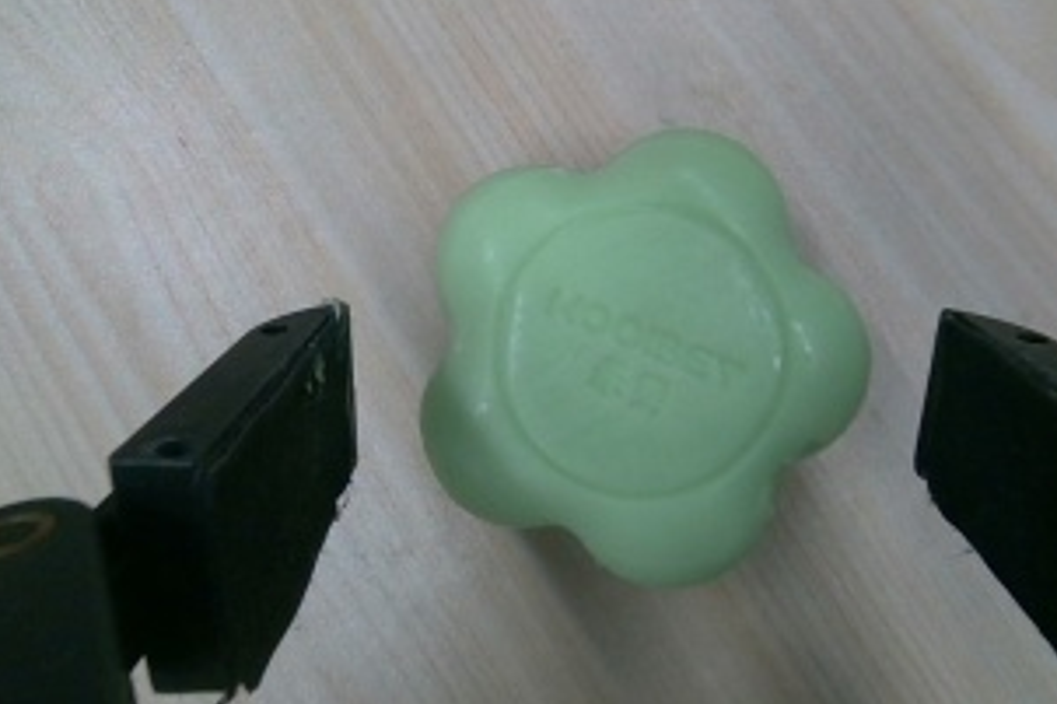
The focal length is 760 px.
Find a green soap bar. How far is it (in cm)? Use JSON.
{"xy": [652, 369], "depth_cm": 9.9}
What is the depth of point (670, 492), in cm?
9.8
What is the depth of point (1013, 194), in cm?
13.5
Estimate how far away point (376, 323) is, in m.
0.13
